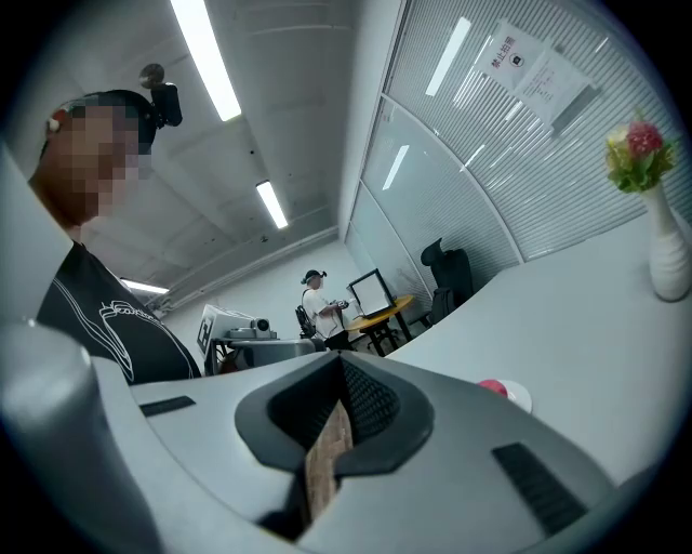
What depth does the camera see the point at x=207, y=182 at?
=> ~2.27 meters
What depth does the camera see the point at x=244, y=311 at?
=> ~4.07 meters
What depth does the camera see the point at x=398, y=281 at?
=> ~2.52 meters
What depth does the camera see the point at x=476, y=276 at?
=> ~1.12 meters
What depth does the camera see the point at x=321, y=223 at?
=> ~4.65 meters
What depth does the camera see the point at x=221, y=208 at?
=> ~2.97 meters
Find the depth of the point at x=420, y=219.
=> ~1.50 meters
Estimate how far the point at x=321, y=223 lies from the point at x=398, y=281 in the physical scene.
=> ~3.07 meters
